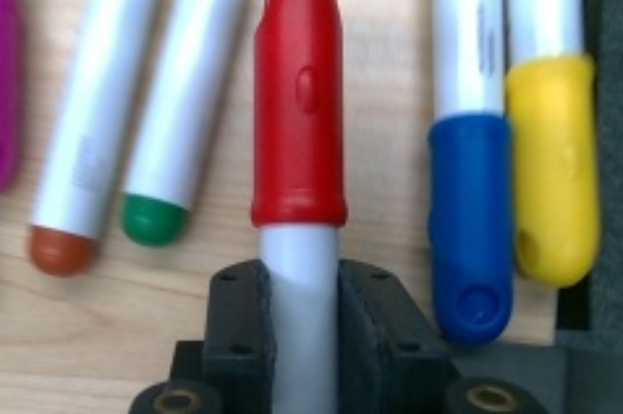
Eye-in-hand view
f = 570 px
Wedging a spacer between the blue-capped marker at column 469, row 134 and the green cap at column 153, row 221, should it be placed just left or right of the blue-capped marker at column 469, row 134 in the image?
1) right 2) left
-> 2
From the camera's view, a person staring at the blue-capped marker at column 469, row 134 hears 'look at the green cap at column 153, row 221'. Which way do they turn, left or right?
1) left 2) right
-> 1
